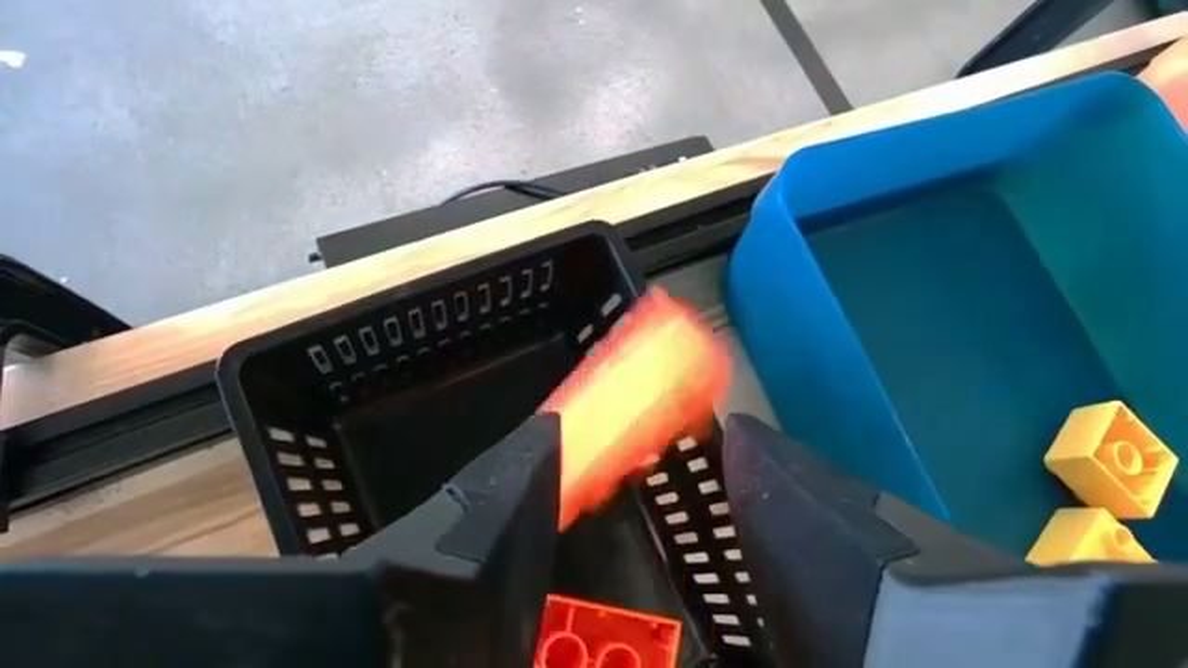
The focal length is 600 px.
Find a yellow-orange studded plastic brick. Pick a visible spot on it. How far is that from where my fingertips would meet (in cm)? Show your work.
Where the fingertips would meet: pixel (654, 445), depth ≈ 11.0 cm
Yellow-orange studded plastic brick: pixel (1110, 461), depth ≈ 22.9 cm
Forward = object depth - fingertip depth = 22.9 - 11.0 = 11.9 cm
Right of the fingertips ≈ 18.7 cm
Down from the fingertips ≈ 2.8 cm
Straight-line distance = sqrt(forward^2 + right^2 + down^2) = sqrt(11.9^2 + 18.7^2 + 2.8^2) = 22.3 cm
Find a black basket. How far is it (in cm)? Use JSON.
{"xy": [374, 392], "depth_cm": 19.5}
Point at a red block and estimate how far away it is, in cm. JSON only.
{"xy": [596, 637], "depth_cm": 17.3}
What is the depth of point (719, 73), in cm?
137.8
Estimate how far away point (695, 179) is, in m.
0.25
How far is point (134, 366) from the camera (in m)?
0.19
